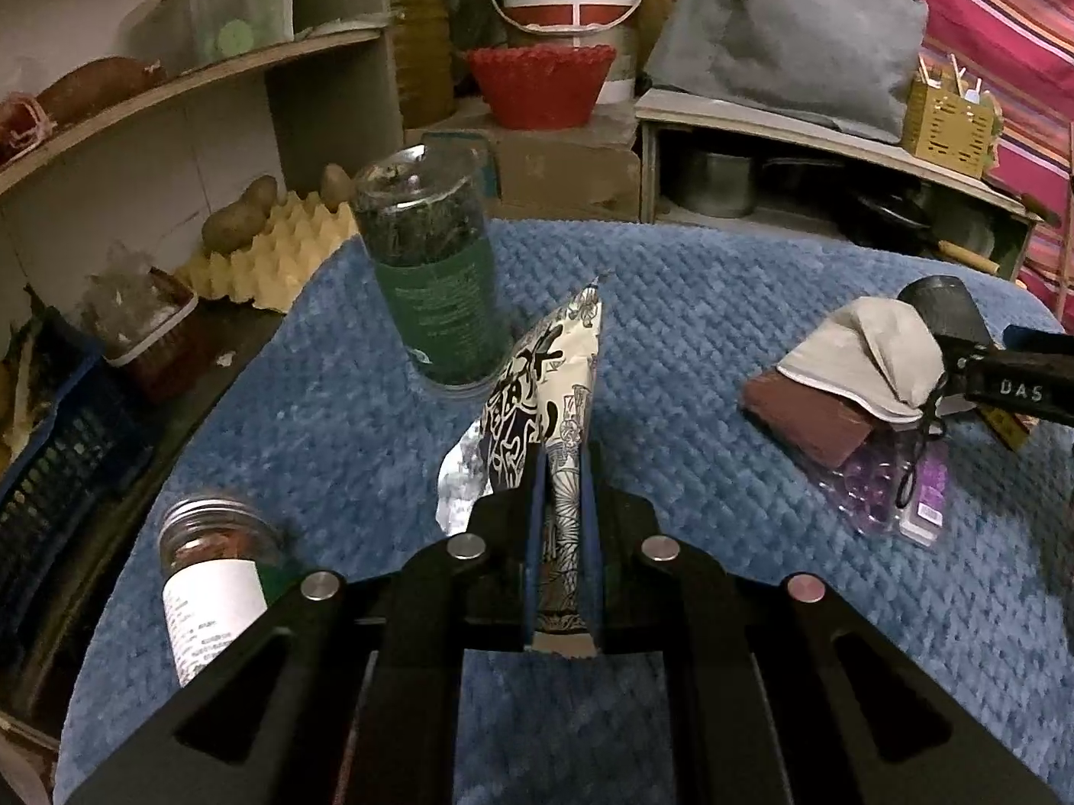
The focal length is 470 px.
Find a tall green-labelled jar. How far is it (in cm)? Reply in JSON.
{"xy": [432, 267], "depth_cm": 18.4}
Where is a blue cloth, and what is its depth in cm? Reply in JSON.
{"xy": [727, 504], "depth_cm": 19.3}
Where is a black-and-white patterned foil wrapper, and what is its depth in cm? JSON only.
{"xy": [543, 375], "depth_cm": 12.7}
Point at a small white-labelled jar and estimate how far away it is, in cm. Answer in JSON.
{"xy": [211, 572], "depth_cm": 11.2}
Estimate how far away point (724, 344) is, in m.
0.272
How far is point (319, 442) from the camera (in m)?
0.221
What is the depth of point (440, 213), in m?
0.171
